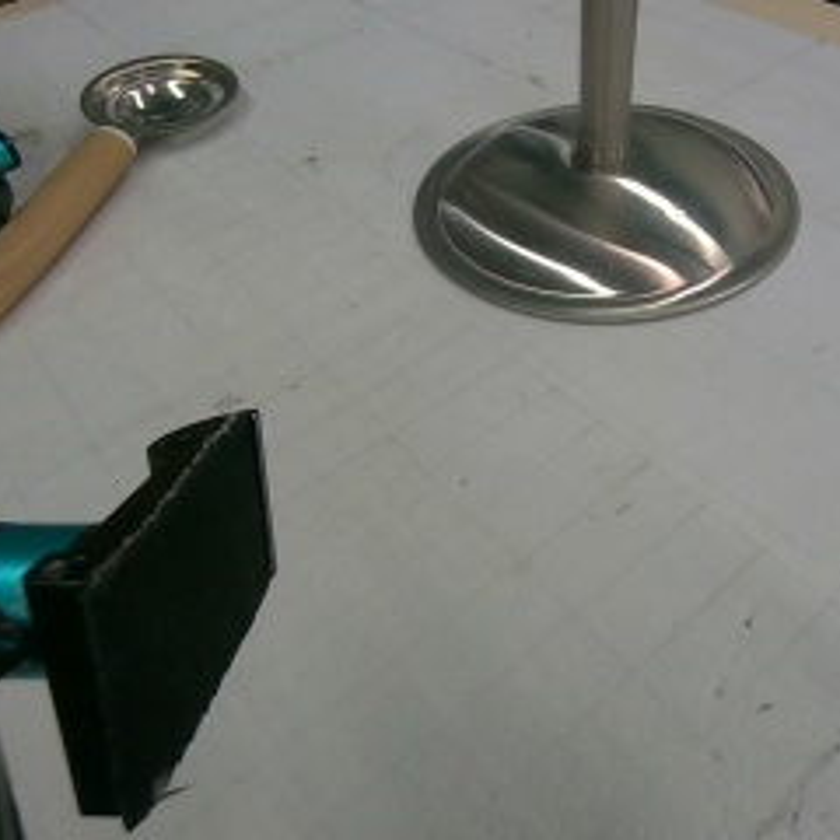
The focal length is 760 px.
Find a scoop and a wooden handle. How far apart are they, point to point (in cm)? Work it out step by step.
Scoop: pixel (152, 96), depth ~ 36.7 cm
Wooden handle: pixel (43, 225), depth ~ 28.6 cm
Difference in the image plane ~ 8.4 cm
Depth difference = 36.7 - 28.6 = 8.1 cm
Total distance = sqrt(difference in the image plane**2 + depth difference**2) = sqrt(8.4**2 + 8.1**2) = 11.7 cm
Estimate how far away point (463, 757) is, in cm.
15.8
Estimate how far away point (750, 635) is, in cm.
17.0
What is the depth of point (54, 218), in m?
0.289
